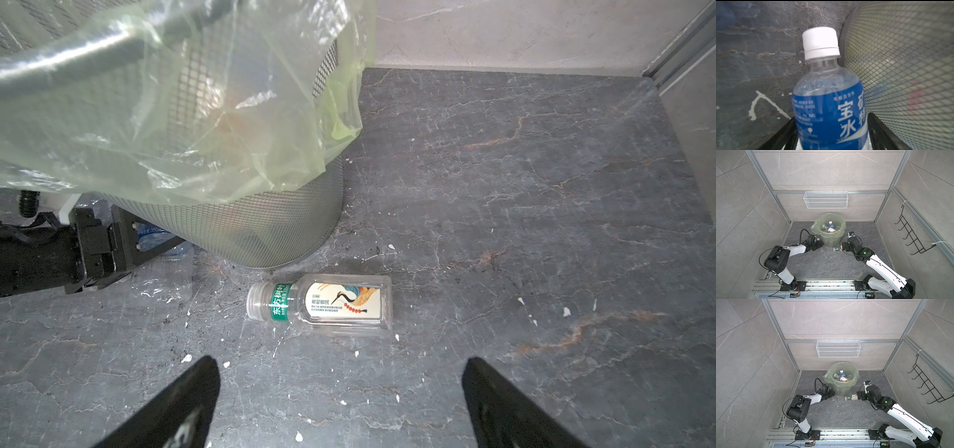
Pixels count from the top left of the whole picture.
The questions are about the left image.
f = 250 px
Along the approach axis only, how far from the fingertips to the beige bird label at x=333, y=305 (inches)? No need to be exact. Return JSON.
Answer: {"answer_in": 5}
